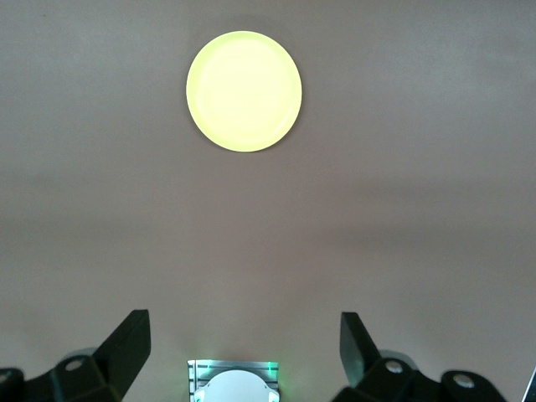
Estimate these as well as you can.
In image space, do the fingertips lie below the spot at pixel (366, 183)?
Yes
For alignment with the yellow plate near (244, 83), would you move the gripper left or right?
Left
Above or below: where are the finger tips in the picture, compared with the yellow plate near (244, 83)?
Below
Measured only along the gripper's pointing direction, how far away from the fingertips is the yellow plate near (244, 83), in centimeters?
Approximately 39.3 cm
